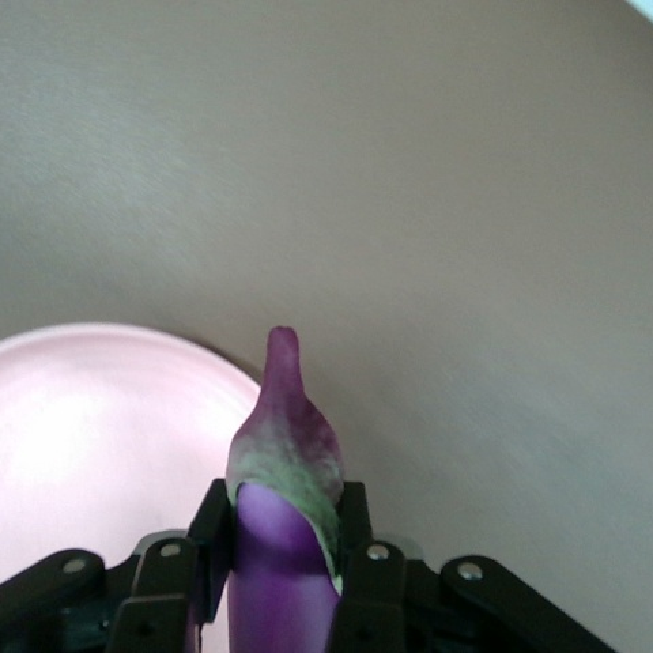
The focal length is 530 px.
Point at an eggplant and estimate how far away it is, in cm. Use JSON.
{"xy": [283, 544], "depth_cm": 13.2}
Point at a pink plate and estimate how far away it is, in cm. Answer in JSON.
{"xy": [44, 463], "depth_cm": 23.8}
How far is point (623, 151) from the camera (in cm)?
26.0
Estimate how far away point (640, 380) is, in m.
0.273
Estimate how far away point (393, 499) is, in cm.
26.6
